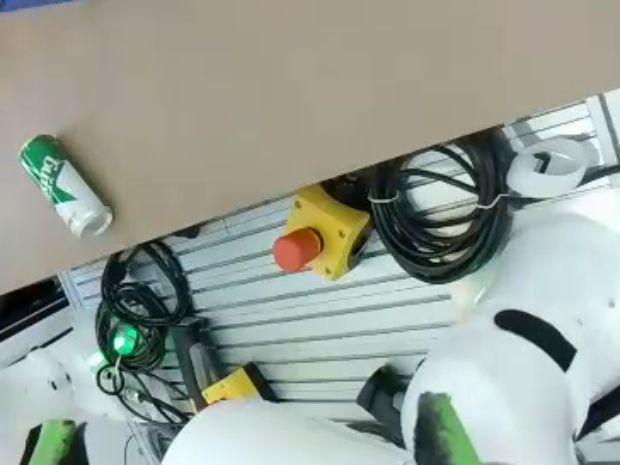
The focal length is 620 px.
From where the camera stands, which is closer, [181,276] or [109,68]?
[109,68]

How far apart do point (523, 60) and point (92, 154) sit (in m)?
0.47

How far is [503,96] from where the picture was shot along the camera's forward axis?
1.267 ft

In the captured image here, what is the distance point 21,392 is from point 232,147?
0.63 meters

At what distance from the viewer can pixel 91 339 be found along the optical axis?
96.5cm

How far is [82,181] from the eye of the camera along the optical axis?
0.66 m

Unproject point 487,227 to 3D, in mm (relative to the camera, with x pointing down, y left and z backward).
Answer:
(-5, -158, -533)

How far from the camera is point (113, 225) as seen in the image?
2.227 feet

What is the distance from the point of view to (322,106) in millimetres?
468

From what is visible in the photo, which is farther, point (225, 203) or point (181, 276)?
point (181, 276)

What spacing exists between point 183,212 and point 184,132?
0.279ft

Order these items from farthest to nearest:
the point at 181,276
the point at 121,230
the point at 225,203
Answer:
the point at 181,276, the point at 121,230, the point at 225,203

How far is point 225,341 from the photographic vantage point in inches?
33.60

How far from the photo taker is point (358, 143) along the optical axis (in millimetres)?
463

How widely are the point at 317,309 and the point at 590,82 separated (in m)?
0.45

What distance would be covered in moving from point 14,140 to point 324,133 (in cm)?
48.3

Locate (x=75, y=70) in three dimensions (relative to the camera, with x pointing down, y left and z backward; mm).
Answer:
(-178, 251, -623)

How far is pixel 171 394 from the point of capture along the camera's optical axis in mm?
917

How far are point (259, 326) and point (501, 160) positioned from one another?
1.365ft

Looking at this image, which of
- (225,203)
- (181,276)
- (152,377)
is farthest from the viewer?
(152,377)

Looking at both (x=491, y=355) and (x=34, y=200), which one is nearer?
(x=491, y=355)

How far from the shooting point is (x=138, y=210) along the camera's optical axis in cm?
64.2

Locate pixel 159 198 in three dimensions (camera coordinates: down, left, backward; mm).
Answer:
(-35, 153, -616)
